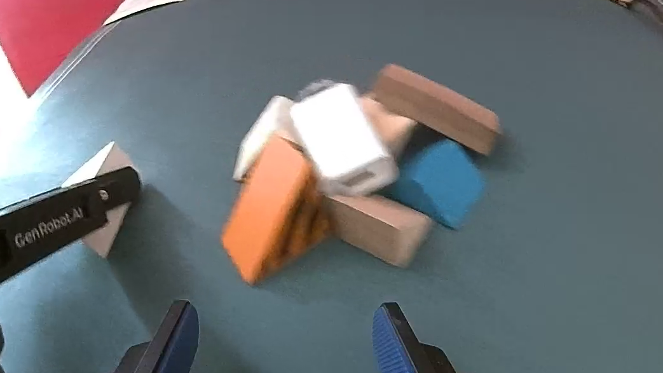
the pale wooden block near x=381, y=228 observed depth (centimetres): 14.3
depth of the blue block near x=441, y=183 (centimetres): 15.4
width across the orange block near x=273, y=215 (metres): 0.040
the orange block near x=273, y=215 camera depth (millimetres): 154
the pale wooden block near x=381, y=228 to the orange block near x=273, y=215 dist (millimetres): 42
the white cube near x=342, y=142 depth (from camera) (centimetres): 15.6
